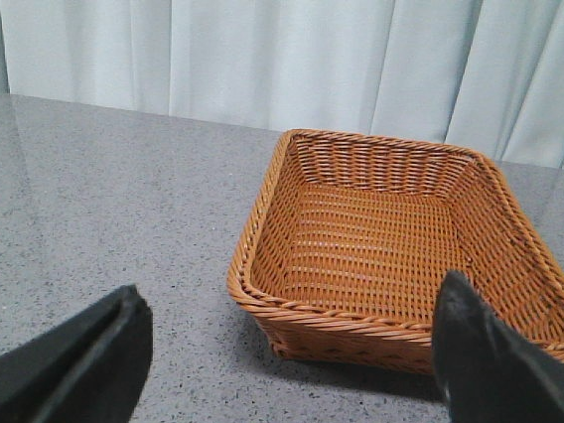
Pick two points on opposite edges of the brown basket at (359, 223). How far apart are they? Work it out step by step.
True size: about 24.4 cm
Edge pixels: (240, 237), (561, 271)
Size in the image = sqrt((561 - 240)^2 + (271 - 237)^2) = 323 px
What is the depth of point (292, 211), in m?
0.500
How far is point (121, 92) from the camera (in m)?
0.762
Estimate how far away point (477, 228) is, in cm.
48.7
